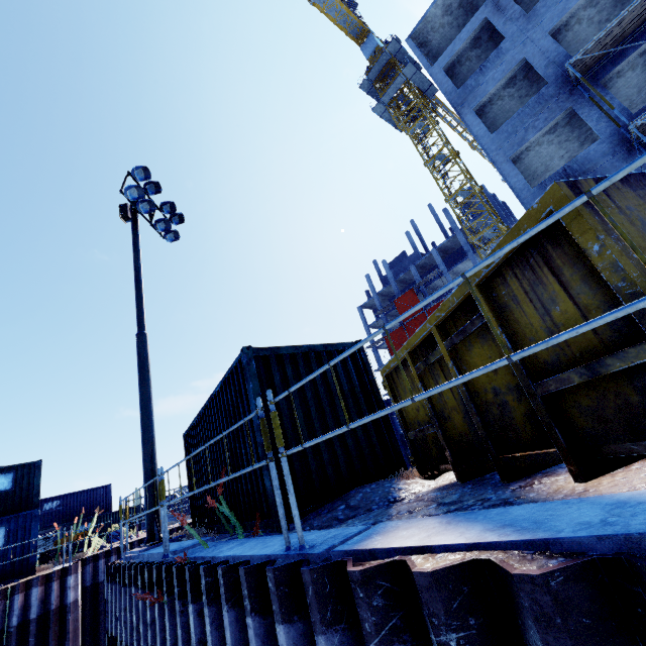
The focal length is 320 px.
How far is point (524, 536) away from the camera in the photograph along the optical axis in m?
1.53

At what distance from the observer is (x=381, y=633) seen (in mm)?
1721

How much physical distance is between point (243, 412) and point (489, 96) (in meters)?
21.1

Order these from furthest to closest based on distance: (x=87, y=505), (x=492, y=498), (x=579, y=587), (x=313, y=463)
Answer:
(x=87, y=505) → (x=313, y=463) → (x=492, y=498) → (x=579, y=587)

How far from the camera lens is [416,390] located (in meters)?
4.25

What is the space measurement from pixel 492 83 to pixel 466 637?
2275 cm

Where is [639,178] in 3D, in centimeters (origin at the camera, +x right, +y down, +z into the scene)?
(203, -93, 208)

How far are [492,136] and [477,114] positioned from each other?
3034 mm

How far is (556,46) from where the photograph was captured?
1502 cm

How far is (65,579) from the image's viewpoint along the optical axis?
12.7 m

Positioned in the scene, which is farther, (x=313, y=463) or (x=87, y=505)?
(x=87, y=505)

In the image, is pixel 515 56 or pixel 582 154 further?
pixel 515 56

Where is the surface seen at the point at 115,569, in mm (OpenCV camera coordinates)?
(-4473, 5322, 6965)

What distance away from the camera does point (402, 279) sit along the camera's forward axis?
51.3 metres

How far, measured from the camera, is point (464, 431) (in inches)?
134

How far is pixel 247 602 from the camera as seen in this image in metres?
2.72

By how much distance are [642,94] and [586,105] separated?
4.71 meters

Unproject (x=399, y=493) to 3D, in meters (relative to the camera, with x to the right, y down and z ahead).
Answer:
(0.94, 2.09, 3.97)

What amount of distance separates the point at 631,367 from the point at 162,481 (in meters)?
6.58

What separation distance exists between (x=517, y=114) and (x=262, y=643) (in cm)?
2136

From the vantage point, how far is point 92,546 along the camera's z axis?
675 inches

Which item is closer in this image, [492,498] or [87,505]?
[492,498]

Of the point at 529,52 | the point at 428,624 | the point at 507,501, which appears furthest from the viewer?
the point at 529,52
